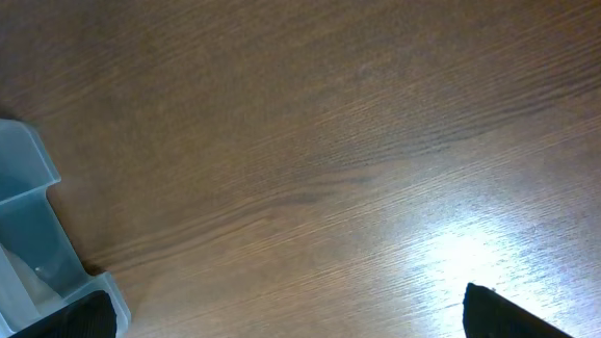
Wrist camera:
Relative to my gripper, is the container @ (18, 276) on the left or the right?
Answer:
left
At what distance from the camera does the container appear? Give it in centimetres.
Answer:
25.5 cm
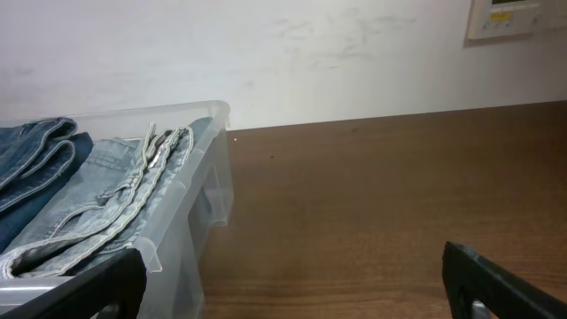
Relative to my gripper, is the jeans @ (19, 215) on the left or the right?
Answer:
left
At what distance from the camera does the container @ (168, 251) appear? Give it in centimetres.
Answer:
19.3 cm
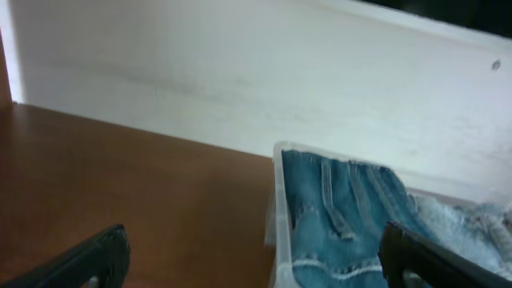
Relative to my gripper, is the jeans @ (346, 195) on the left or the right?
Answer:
right
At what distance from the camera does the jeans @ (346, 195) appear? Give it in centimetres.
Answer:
33.7 cm
